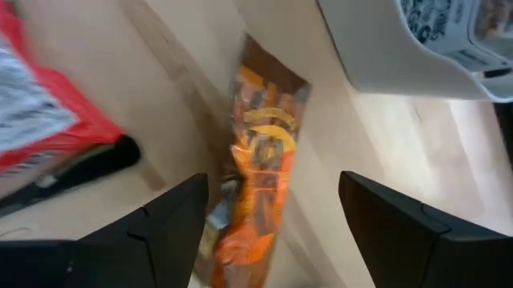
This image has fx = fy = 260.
Verify: TCP axis passes within 4.6 cm of the orange snack wrapper. True or false?
Answer: true
Could you estimate how far the orange snack wrapper is from the camera? Report lengths in centimetres.
Answer: approx. 13.2 cm
